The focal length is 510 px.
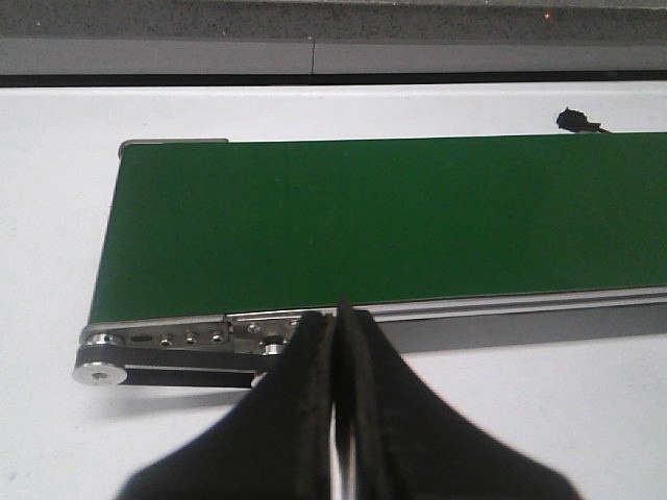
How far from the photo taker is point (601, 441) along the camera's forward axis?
337 millimetres

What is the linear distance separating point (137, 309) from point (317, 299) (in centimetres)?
10.4

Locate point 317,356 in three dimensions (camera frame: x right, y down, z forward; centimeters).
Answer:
(-0.3, 2.4, 9.6)

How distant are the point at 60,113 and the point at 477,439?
0.533m

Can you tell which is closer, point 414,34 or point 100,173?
point 100,173

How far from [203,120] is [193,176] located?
0.529 feet

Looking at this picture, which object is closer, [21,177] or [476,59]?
[21,177]

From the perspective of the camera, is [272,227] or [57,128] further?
[57,128]

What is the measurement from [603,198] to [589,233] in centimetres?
4.1

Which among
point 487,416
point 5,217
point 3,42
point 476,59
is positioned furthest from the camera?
point 476,59

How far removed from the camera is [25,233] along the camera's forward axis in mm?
405

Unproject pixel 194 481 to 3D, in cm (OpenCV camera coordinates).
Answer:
(-1.6, 2.9, 5.8)

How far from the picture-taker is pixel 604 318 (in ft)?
1.287

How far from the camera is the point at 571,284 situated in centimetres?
33.1

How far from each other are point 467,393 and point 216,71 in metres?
0.400

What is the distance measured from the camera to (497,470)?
0.061m

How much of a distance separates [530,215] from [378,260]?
0.121 metres

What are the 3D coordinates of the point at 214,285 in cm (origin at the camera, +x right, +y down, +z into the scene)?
(-7.3, 3.6, 31.0)

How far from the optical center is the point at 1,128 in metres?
0.478

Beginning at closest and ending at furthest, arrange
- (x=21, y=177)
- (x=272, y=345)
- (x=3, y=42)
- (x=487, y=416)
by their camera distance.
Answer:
(x=272, y=345), (x=487, y=416), (x=21, y=177), (x=3, y=42)

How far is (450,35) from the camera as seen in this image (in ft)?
1.751

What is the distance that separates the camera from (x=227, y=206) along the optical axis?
1.151 ft

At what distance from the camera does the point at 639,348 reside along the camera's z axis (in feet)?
1.253
